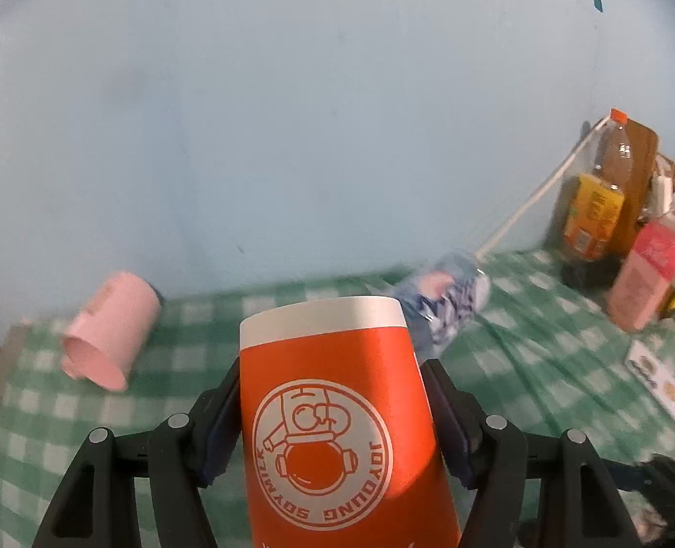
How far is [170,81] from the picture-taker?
0.608 feet

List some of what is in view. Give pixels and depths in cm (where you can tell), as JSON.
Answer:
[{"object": "plain pale blue wall", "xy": [289, 127], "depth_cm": 24.3}, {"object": "small dark fleck", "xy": [597, 2]}, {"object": "thin white rod", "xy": [548, 187], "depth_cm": 35.3}]

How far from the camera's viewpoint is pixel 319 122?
24.7 centimetres

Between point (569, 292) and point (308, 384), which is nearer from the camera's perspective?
point (308, 384)

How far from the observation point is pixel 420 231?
34.7 centimetres

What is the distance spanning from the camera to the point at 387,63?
222mm

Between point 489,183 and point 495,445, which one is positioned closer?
point 495,445

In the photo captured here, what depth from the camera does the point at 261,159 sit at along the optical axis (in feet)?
0.837

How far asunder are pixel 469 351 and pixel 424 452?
21.6 centimetres

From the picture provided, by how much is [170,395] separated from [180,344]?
0.194ft

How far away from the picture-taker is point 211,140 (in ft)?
0.756

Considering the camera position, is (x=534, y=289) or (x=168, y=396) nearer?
(x=168, y=396)

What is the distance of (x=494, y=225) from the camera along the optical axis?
1.216 feet

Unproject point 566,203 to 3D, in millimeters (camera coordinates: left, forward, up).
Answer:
(-389, 383, 123)

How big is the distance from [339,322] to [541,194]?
1.434 ft

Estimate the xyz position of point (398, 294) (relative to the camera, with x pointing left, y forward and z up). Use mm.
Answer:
(-47, 226, -15)

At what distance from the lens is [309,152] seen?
0.860 feet

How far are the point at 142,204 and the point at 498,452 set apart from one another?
1.055 ft
